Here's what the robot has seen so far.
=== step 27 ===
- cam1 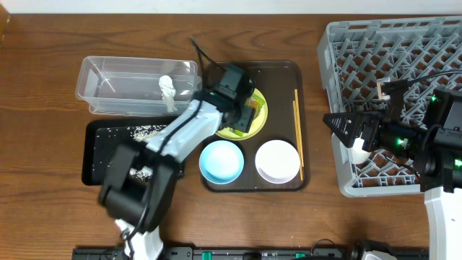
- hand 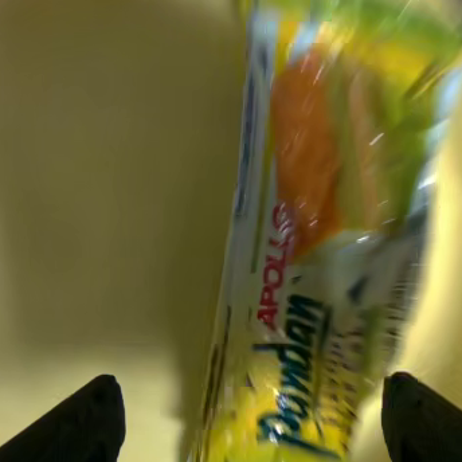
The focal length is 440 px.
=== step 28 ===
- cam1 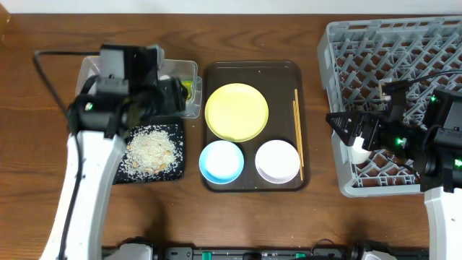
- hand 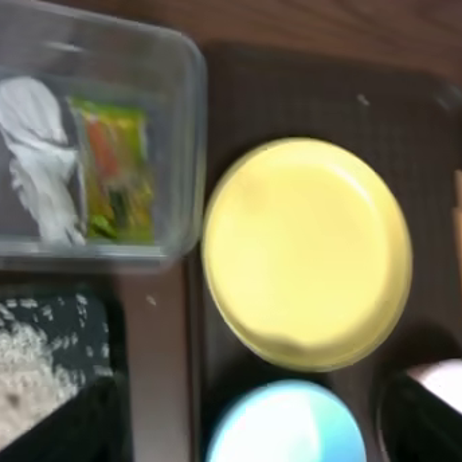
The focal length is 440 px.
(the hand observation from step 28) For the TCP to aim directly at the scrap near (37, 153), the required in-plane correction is 0.136 m to the left and 0.000 m up.
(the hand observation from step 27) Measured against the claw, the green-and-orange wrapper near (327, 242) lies right.
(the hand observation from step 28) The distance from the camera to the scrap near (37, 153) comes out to 0.279 m.
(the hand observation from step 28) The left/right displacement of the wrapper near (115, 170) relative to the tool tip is 0.091 m to the left.
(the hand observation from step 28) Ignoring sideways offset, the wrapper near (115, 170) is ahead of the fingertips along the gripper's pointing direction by 0.215 m.
